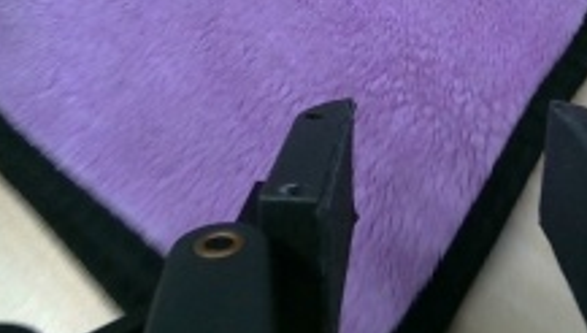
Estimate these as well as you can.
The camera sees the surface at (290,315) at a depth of 3.1 in.
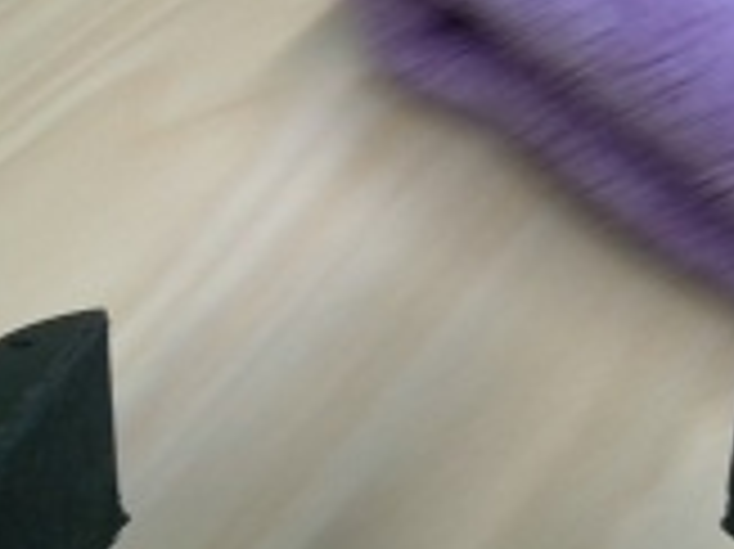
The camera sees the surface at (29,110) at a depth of 6.7 in.
